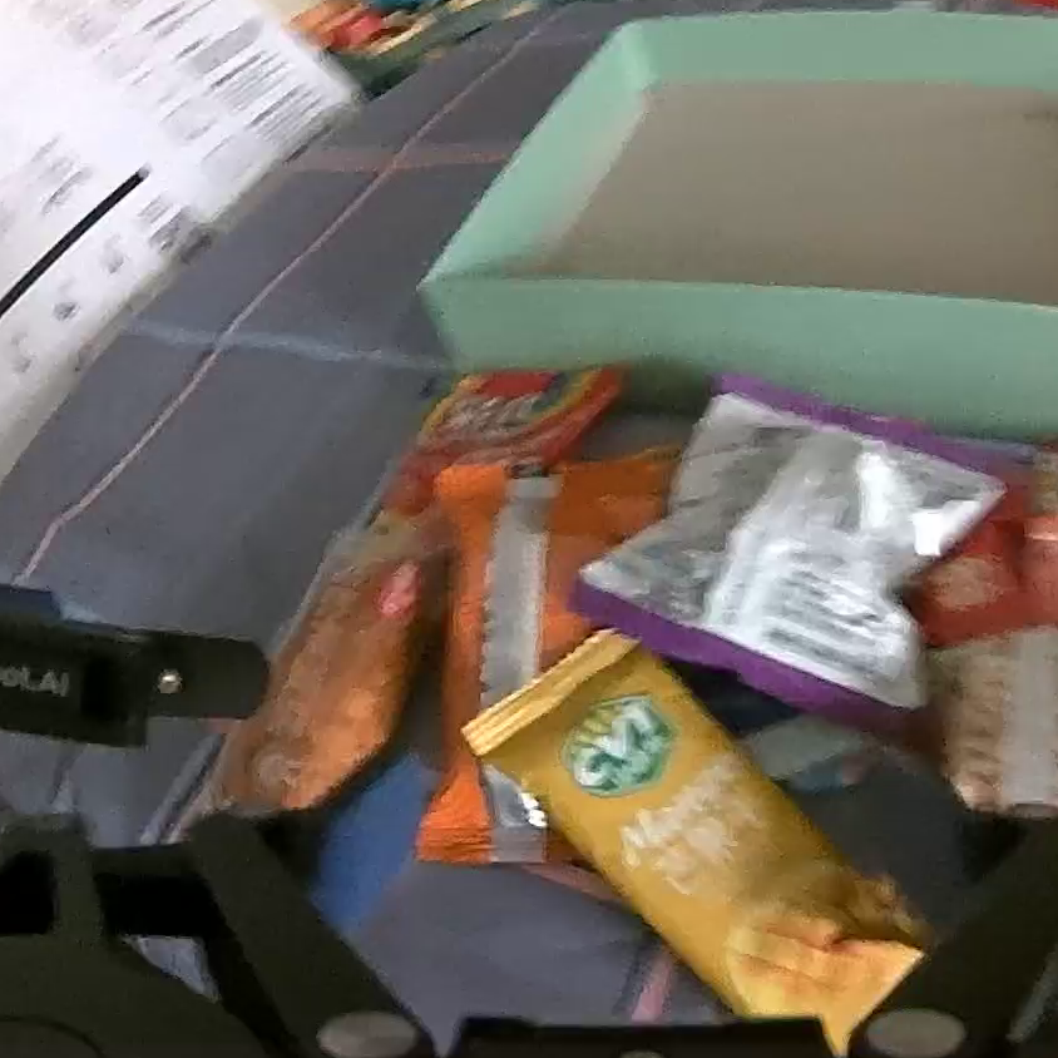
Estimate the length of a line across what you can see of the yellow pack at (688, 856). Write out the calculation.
Actual span ≈ 4.6 cm
Edge pixels: (634, 912), (766, 776)
Span in the image = √((766 − 634)² + (912 − 776)²) = 190 px
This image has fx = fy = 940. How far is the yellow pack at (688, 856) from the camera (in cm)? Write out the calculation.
Distance = focal length × actual span ÷ span in the image = 940 × 4.6 ÷ 190 = 22.8 cm
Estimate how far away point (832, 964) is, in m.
0.190
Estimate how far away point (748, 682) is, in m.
0.223
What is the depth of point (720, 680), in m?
0.245
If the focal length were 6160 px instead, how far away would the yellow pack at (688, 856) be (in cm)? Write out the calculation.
Distance = focal length × actual span ÷ span in the image = 6160 × 4.6 ÷ 190 = 149.1 cm
